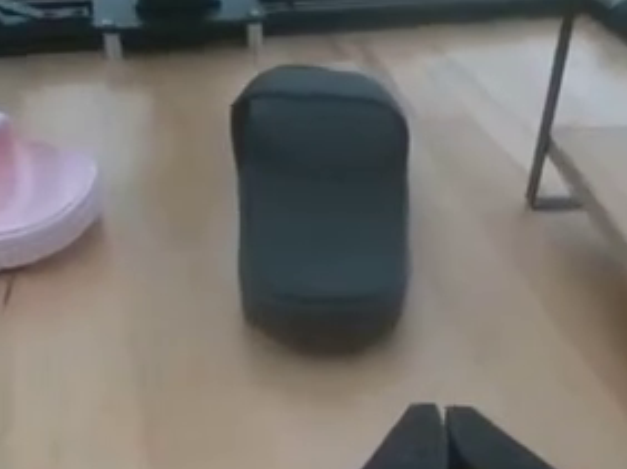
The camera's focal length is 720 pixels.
Question: Please work out how wide the black slide at column 316, row 118 is. Measure in centimeters. Round it. Say it as you would aloud.
Answer: eight centimetres

Question: How far is the black slide at column 316, row 118 from me, looking through this camera? Measure in centimeters. Round it. Say it as you would aloud.
Answer: thirty-eight centimetres

